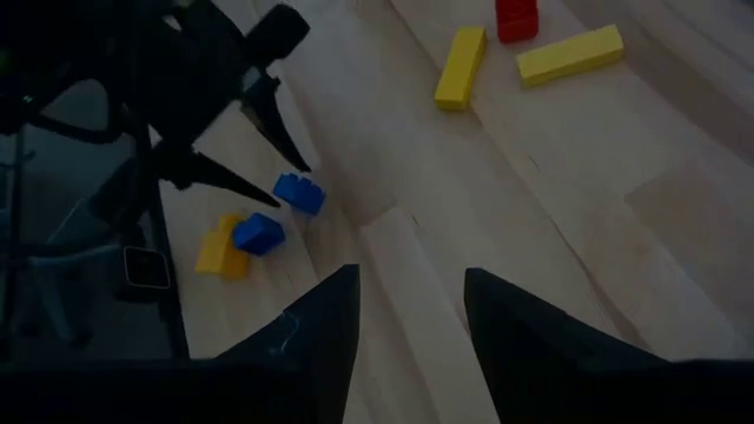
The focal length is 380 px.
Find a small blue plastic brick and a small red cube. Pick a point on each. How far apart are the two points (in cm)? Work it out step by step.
Small blue plastic brick: pixel (257, 233), depth ~ 32.8 cm
Small red cube: pixel (522, 18), depth ~ 30.6 cm
Offset across the image ~ 28.2 cm
Depth offset = 32.8 - 30.6 = 2.2 cm
Total distance = sqrt(offset across the image**2 + depth offset**2) = sqrt(28.2**2 + 2.2**2) = 28.3 cm
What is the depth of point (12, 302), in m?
1.773
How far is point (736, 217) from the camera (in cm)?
23.2
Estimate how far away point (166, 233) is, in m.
0.418
